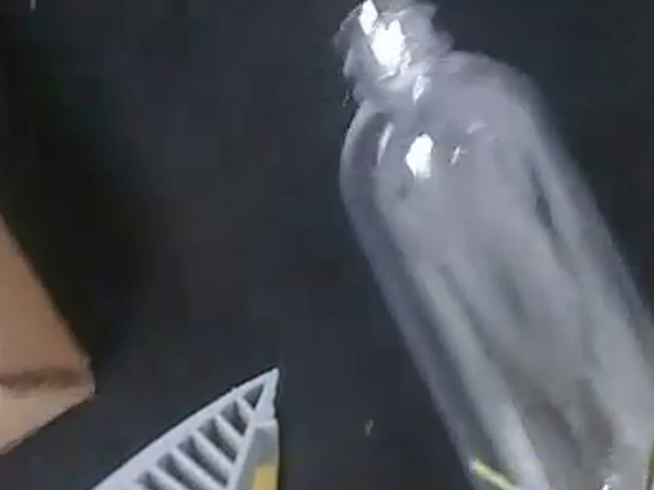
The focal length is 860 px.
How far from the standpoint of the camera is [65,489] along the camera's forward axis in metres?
0.190

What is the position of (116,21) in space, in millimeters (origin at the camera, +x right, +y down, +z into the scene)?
(-49, -52, 206)

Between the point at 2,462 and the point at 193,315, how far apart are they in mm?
52

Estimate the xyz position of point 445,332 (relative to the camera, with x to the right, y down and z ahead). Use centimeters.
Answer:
(2.6, 1.9, 18.8)

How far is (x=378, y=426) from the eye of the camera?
18.5 cm

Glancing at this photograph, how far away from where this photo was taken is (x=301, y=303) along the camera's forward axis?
7.52 inches

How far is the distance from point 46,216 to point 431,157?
0.088 m

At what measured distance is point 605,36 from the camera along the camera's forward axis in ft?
0.646

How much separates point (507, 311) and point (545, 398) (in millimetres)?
20

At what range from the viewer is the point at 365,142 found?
19.7 centimetres

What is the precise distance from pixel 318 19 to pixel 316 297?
0.065 m

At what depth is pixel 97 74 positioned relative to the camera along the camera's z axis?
0.204 m

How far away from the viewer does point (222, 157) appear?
0.198 m

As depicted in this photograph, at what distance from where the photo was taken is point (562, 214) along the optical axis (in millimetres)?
190

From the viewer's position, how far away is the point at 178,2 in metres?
0.205

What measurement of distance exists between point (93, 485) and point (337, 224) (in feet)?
0.256

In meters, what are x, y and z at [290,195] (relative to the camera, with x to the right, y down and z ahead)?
(-0.008, -0.011, 0.196)

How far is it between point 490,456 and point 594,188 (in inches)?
2.53
